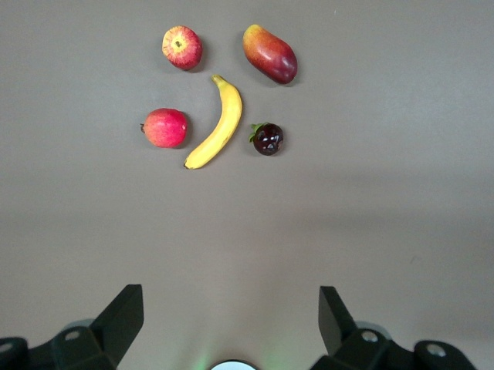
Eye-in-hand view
Suppose the planner flips the frame vertically. Which side, right or left, holds the plain pinkish-red round fruit located at <164, 127>?
A. left B. right
Answer: A
To reach the plain pinkish-red round fruit located at <164, 127> from the image centre, should the gripper move towards or away from the image's right edge?
A. towards B. away from
Answer: B
